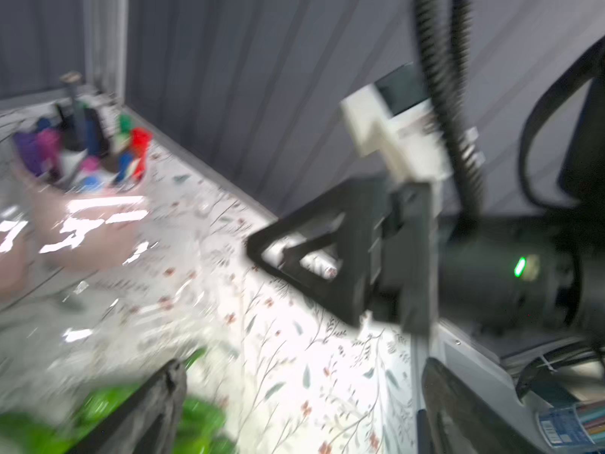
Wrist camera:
Query: Which is nearer in depth, the spot at pixel x=593, y=28 or the spot at pixel x=403, y=367?
a. the spot at pixel x=593, y=28
b. the spot at pixel x=403, y=367
Result: a
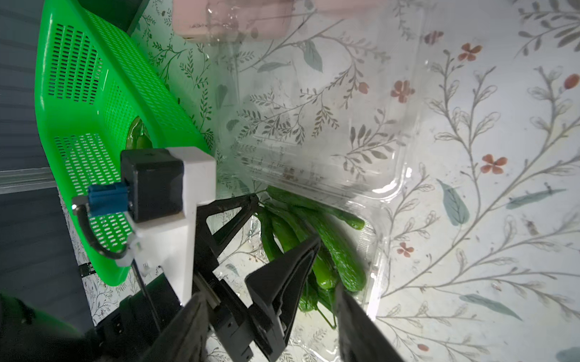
Query: Which is nearer in depth, the spot at pixel x=121, y=142 or the spot at pixel x=420, y=327?
a. the spot at pixel x=121, y=142
b. the spot at pixel x=420, y=327
Result: b
